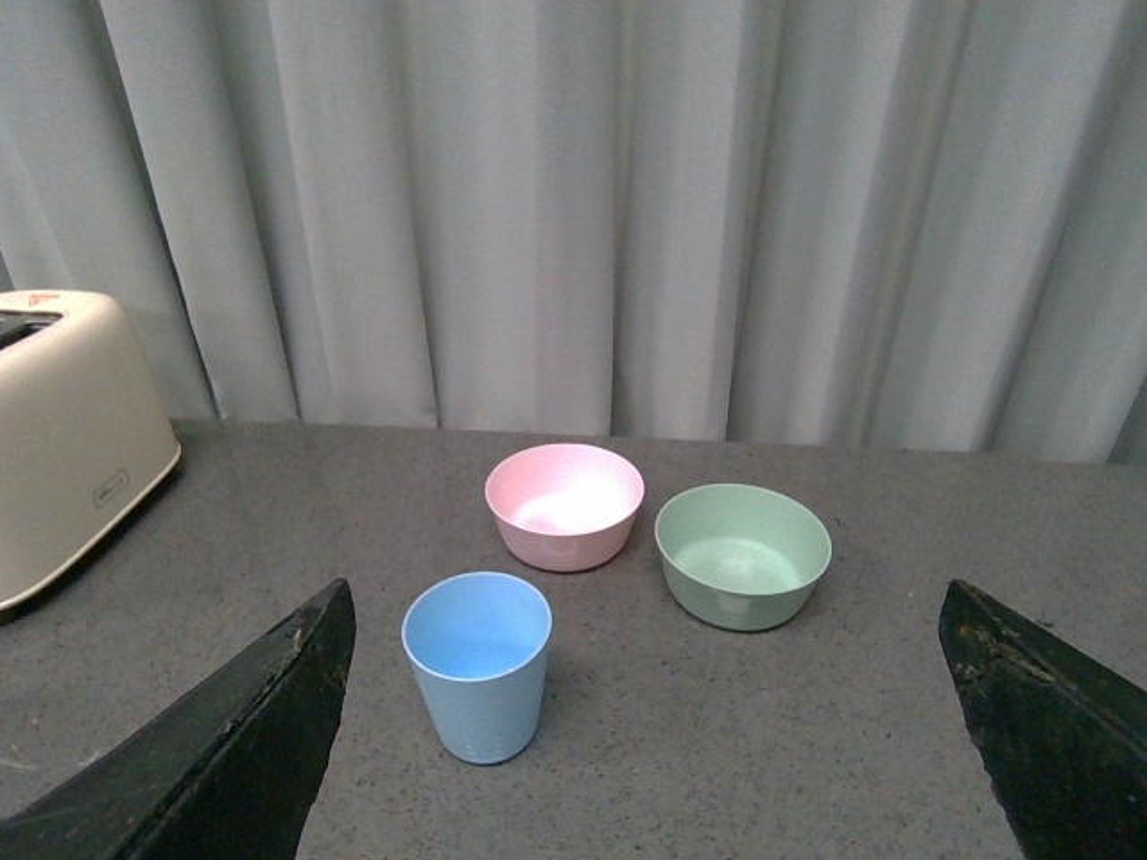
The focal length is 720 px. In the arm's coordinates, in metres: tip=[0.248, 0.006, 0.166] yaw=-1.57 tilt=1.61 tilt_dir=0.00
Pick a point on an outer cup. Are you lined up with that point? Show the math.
Outer cup: at (475, 631)
Where the gripper would land if it went straight down: below the image
Gap right in the image ≈ -0.071 m
Gap up in the image ≈ 0.234 m
Image right, in the arm's axes = (cos(yaw), sin(yaw)) = (cos(-1.57), sin(-1.57)) = (0.001, -1.000)
Image up, in the arm's axes = (-sin(yaw), cos(yaw)) = (1.000, 0.001)
Move = gap right × image right + gap up × image up = -0.071 × (0.001, -1.000) + 0.234 × (1.000, 0.001) = (0.234, 0.071) m
Goal = tip + move = (0.248, 0.006) + (0.234, 0.071) = (0.482, 0.077) m
Distance to move = √(0.234² + 0.071²) = 0.245 m
Lined up (within 0.02 m)? 0.245 ≥ 0.02, so no
